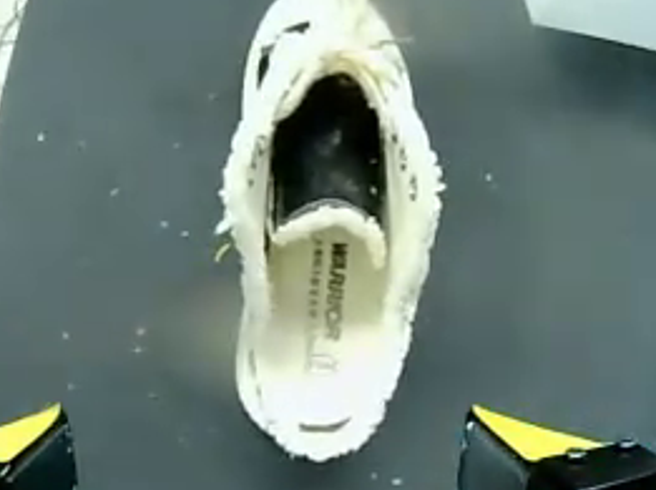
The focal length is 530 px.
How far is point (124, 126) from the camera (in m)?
0.312
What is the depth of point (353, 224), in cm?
21.9
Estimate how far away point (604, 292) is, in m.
0.301
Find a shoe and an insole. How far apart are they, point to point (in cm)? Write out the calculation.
Shoe: pixel (333, 172), depth ≈ 23.3 cm
Insole: pixel (315, 355), depth ≈ 25.5 cm
Gap in the image plane ≈ 8.7 cm
Depth gap = 25.5 − 23.3 = 2.2 cm
Distance = √(gap in the image plane² + depth gap²) = √(8.7² + 2.2²) = 9.0 cm
